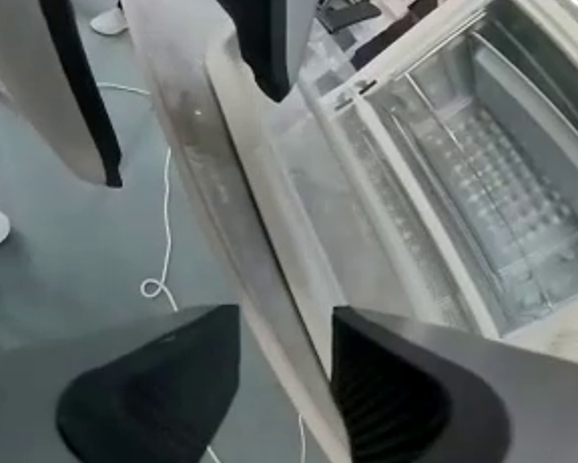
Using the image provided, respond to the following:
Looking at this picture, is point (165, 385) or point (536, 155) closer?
point (165, 385)

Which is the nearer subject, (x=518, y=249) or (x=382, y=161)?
(x=382, y=161)

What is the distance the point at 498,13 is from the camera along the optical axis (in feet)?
0.81

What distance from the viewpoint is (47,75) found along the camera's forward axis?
0.199 feet

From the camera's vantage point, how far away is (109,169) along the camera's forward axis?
0.09 metres

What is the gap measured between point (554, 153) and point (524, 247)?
19.7 centimetres

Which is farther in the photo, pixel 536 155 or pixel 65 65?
pixel 536 155

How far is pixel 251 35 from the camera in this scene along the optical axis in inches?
4.14

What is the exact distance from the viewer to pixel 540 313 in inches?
10.06

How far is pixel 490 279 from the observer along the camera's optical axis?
1.441ft

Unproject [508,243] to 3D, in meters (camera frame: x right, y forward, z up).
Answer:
(0.359, 0.442, -0.034)

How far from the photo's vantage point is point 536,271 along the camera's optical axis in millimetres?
382

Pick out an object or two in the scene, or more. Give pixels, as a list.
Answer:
- handle [211, 173]

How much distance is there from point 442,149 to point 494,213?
0.14 meters

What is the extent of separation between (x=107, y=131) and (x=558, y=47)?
384mm

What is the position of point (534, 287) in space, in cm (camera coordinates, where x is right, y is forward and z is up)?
(31.5, 33.8, -8.8)

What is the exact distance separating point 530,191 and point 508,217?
0.06 meters

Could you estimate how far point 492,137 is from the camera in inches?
17.29
